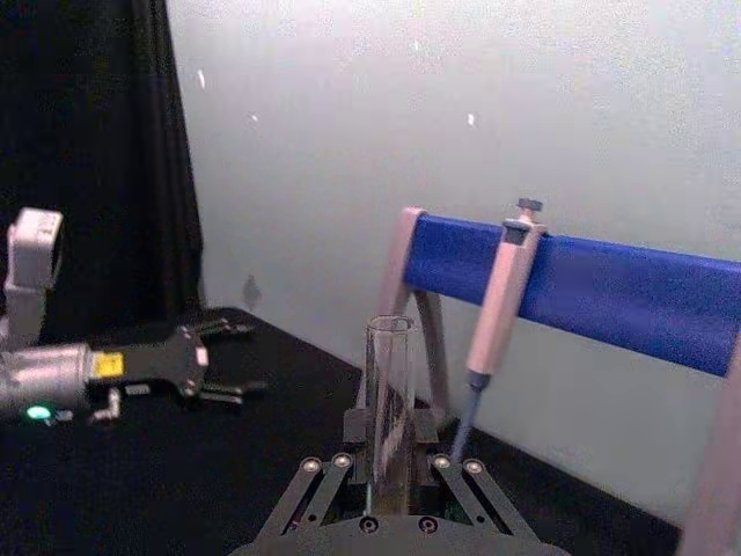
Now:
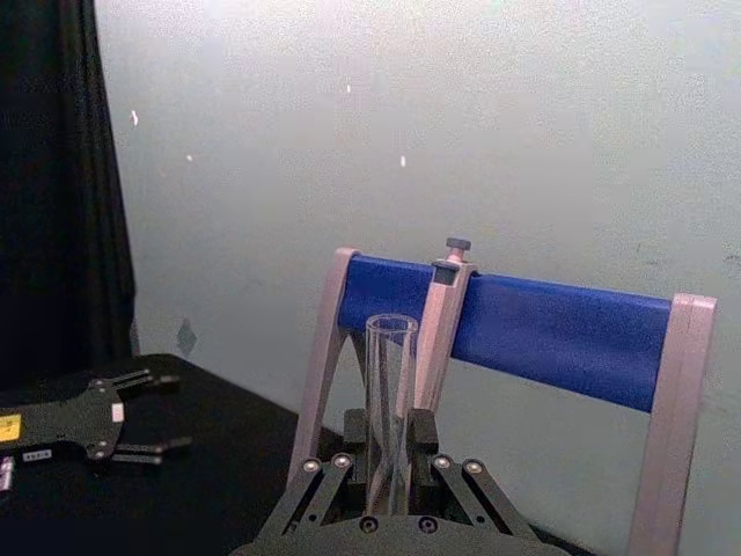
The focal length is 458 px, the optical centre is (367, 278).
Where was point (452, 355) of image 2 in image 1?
[519, 314]
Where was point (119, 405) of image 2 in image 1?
[203, 350]
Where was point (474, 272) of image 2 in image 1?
[544, 233]
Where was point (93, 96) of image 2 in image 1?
[161, 60]
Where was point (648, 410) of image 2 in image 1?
[722, 375]
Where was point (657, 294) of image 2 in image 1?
[733, 257]
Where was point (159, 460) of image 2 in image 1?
[239, 400]
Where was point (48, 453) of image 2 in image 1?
[146, 388]
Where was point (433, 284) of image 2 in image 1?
[503, 244]
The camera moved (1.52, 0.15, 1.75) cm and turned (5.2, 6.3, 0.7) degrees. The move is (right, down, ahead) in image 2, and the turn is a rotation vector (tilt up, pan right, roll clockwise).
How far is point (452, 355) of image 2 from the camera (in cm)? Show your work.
Same point in image 1: (519, 314)
Lens distortion: small
With the camera's turn undone = (519, 314) rotated by (-5.2, -6.3, -0.7) degrees = (467, 353)
Parallax in x = 467 - 452 = 15 px
Pixels from centre = 467 - 367 = 100 px
Depth = (focal length * move right - pixels from centre * move ahead) / parallax = (458 * 1.52 - 100 * 1.75) / 15 = (696.16 - 175) / 15 = 521.16 / 15 = 34.7 cm
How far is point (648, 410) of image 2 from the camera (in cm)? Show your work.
Same point in image 1: (722, 375)
Lens distortion: small
With the camera's turn undone = (722, 375) rotated by (-5.2, -6.3, -0.7) degrees = (655, 407)
Parallax in x = 655 - 648 = 7 px, too small to triangulate
Depth: about 26.9 cm
